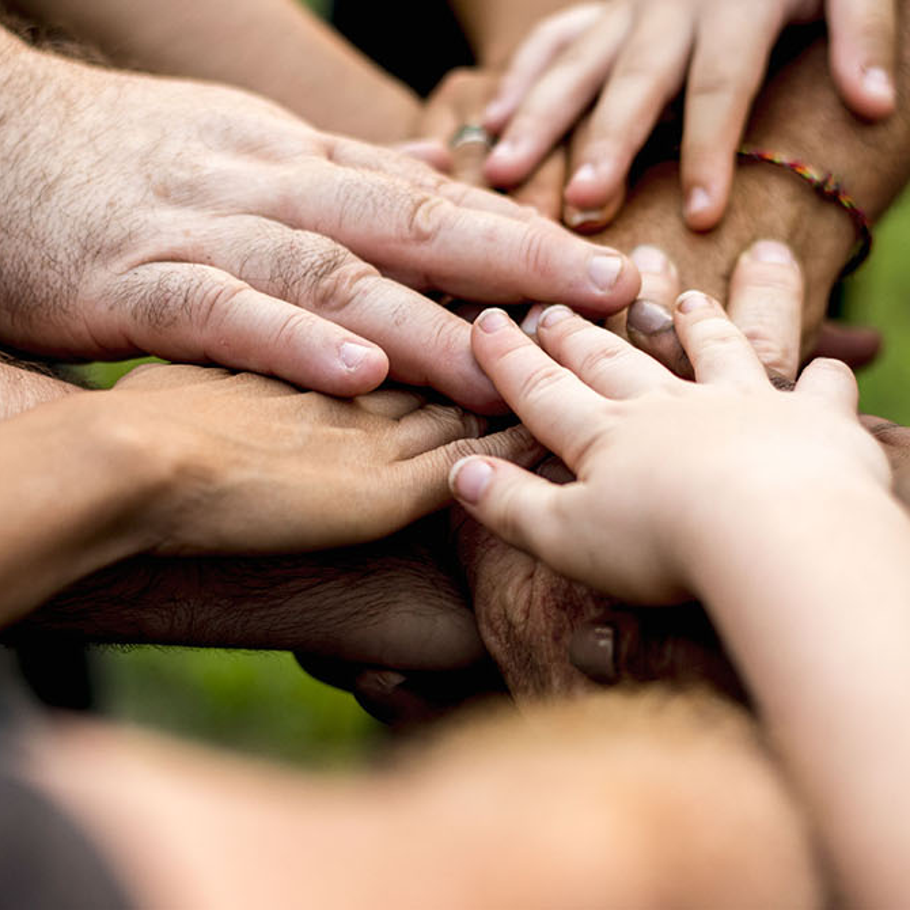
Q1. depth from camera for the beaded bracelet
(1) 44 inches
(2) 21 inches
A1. 2

